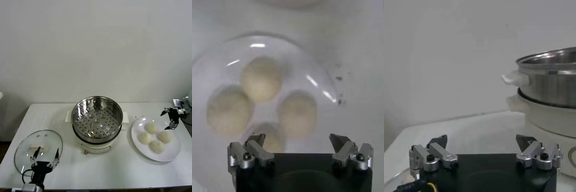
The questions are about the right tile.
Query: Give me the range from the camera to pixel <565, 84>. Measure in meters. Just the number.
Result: 0.26
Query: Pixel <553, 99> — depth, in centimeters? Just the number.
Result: 28
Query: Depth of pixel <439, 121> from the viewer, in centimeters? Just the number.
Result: 69
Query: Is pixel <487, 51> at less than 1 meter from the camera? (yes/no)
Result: Yes
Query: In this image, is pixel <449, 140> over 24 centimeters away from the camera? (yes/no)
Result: Yes
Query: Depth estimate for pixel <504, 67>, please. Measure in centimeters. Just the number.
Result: 65
